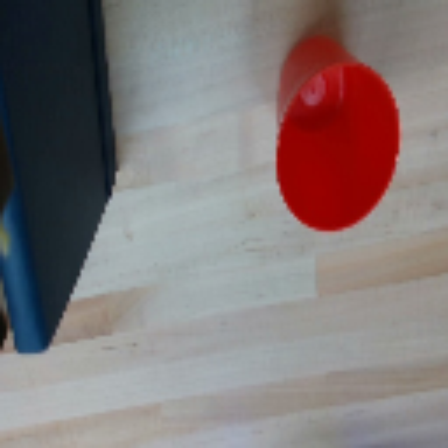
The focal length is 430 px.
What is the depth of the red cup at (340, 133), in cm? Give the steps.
Real span ≈ 8.8 cm
Edges: (278, 133), (397, 133)
Span in the image = 397 - 278 = 119 px
Depth = focal length · real span / span in the image = 430 · 8.8 / 119 = 31.8 cm
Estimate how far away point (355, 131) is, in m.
0.331
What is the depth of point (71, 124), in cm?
25.9
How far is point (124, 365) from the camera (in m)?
0.440
